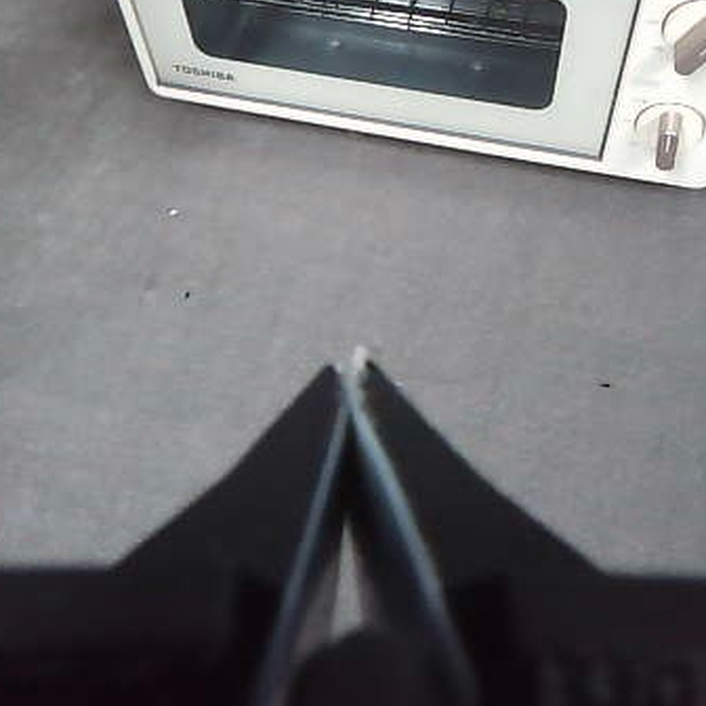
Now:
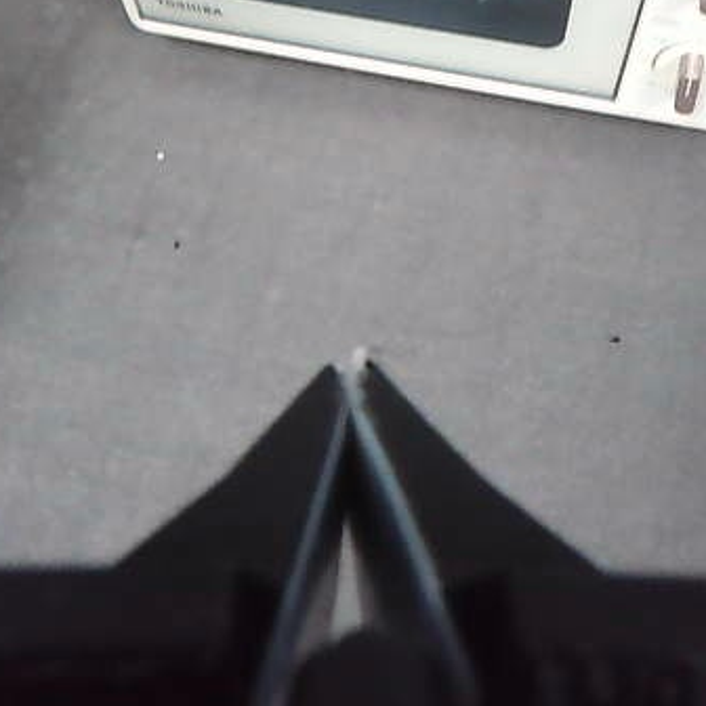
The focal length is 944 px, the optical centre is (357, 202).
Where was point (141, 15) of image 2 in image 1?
[159, 82]
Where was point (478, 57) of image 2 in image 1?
[472, 120]
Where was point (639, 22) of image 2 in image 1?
[621, 83]
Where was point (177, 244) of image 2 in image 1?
[187, 295]
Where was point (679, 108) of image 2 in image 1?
[660, 165]
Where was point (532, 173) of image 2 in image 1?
[525, 229]
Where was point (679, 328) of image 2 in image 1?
[667, 374]
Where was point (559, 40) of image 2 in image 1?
[548, 103]
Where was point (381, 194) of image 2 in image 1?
[382, 248]
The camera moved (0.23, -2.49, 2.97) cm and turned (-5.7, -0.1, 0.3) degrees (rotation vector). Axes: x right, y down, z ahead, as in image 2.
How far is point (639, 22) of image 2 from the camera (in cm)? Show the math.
Same point in image 1: (621, 83)
Lens distortion: small
With the camera's turn undone = (621, 83) rotated by (5.7, 0.1, -0.3) degrees = (627, -15)
Disparity in y = -15 - 22 = -37 px
Pixels from centre = -15 - 202 = -217 px
Depth = (focal length * move down - pixels from centre * move ahead) / disparity = (944 * (-2.49) - (-217) * 2.97) / (-37) = (-2350.56 - (-644.49)) / (-37) = -1706.07 / (-37) = 46.1 cm
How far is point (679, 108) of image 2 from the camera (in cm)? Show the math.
Same point in image 1: (660, 165)
Lens distortion: small
With the camera's turn undone = (660, 165) rotated by (5.7, 0.1, -0.3) degrees = (664, 69)
Disparity in y = 69 - 108 = -39 px
Pixels from centre = 69 - 202 = -133 px
Depth = (focal length * move down - pixels from centre * move ahead) / disparity = (944 * (-2.49) - (-133) * 2.97) / (-39) = (-2350.56 - (-395.01)) / (-39) = -1955.55 / (-39) = 50.1 cm
